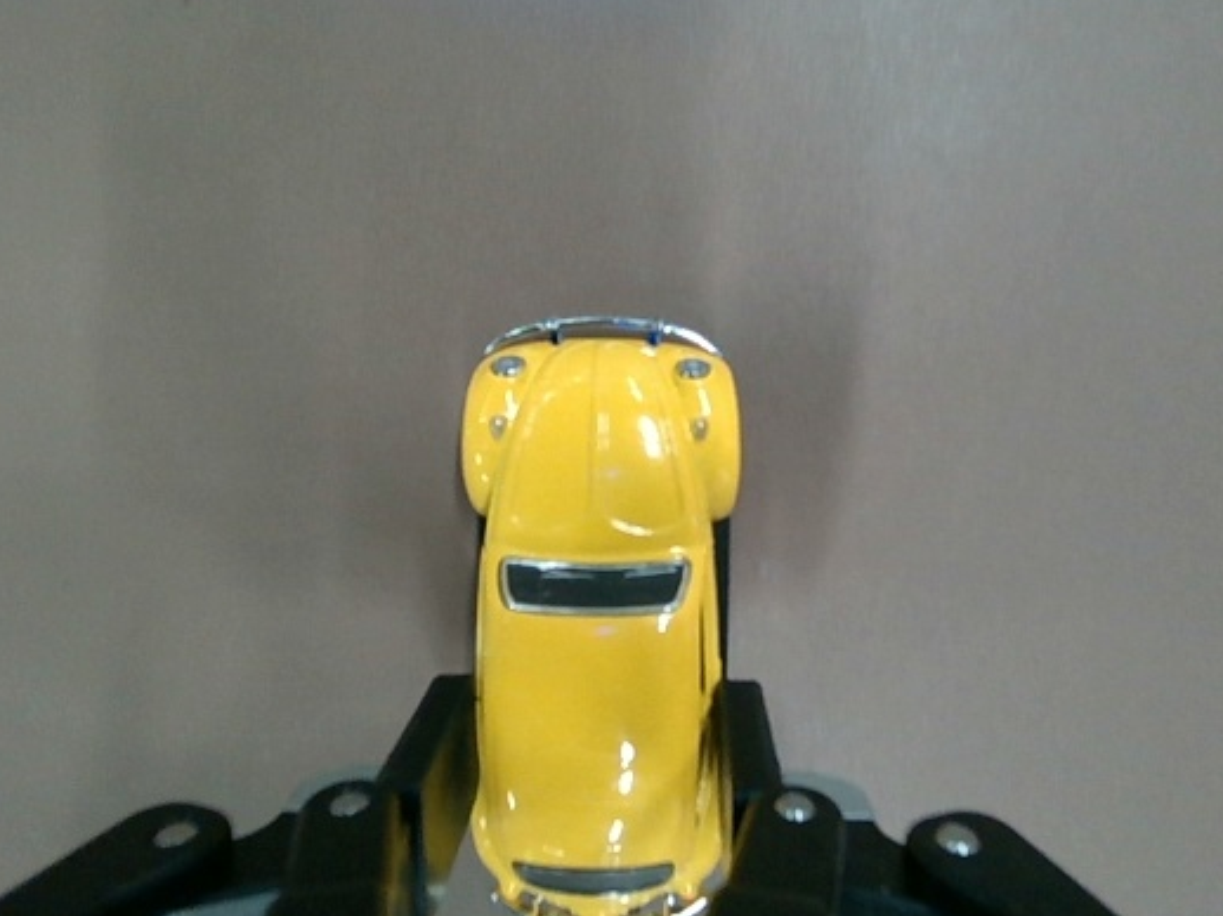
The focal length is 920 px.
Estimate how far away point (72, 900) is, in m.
0.097
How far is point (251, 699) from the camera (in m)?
0.175
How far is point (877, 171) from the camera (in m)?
0.169
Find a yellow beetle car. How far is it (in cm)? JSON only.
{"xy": [600, 423], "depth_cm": 14.4}
